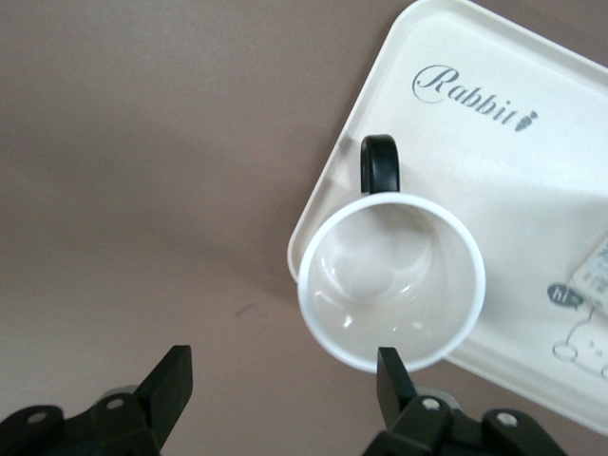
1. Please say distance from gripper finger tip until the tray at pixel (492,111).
8.6 inches
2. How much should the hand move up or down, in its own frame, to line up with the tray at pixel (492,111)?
up 5.4 inches
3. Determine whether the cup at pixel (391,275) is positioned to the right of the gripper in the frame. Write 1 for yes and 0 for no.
1
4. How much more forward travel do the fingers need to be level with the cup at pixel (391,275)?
4.3 inches
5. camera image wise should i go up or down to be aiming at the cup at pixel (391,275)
up
